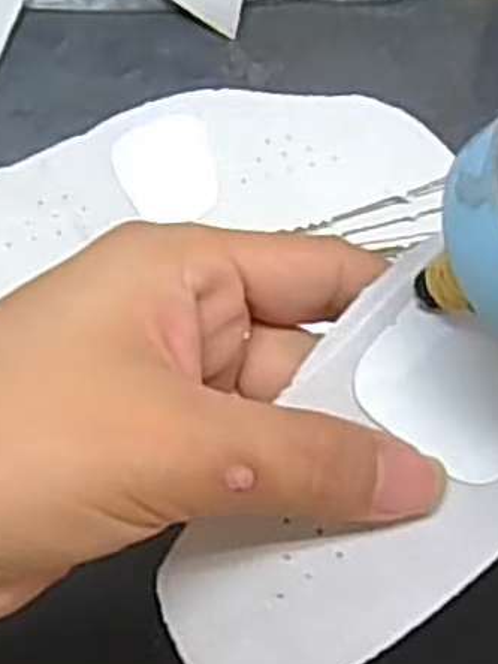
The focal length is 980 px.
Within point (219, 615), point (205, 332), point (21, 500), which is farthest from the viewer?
point (219, 615)

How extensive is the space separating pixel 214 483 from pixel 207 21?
255 mm

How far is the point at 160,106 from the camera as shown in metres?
0.349

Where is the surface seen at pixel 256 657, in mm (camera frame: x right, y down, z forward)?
(2, 73, 220)

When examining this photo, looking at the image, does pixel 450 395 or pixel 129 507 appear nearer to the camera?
pixel 129 507

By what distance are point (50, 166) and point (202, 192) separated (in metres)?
0.056

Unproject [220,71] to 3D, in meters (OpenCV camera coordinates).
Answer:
(-0.011, -0.102, 0.385)

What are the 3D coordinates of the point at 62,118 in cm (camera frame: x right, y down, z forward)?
(-7.2, -8.2, 38.1)

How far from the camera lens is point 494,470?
0.667 ft

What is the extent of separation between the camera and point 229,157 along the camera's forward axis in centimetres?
34.4

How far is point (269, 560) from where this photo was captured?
0.212m

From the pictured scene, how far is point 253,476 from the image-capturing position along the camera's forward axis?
0.176 m

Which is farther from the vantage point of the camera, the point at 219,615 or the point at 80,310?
the point at 219,615

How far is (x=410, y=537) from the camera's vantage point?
202mm

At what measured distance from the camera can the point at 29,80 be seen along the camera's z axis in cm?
38.1

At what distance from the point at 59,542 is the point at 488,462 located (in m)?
0.089

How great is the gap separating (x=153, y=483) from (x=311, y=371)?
0.046 m

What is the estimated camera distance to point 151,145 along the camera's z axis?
34.6 centimetres

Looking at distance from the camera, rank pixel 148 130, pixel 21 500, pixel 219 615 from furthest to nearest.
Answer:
pixel 148 130 → pixel 219 615 → pixel 21 500

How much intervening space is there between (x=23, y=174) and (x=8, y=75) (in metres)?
0.051

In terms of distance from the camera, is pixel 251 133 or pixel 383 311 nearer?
pixel 383 311

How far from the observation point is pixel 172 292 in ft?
0.620
